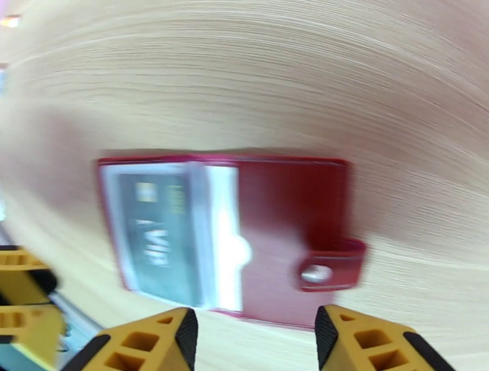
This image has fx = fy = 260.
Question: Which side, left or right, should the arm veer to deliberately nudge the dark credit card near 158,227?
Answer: left

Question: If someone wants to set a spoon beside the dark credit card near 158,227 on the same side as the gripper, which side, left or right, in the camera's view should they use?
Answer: right

